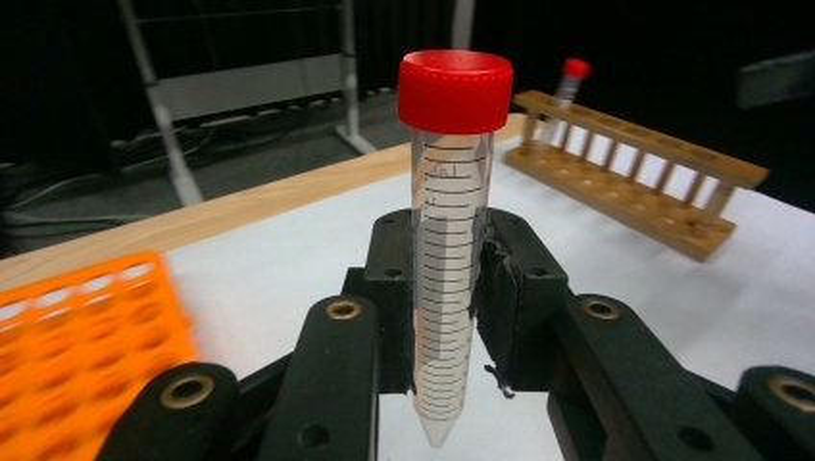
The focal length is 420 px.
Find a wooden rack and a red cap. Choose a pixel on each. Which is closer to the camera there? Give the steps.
Wooden rack: at (689, 227), depth ≈ 39.6 cm
Red cap: at (454, 81), depth ≈ 6.0 cm
Comparison: 6.0 < 39.6
Answer: red cap
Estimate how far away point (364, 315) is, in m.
0.068
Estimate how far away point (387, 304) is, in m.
0.076
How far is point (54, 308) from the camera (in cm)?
24.8
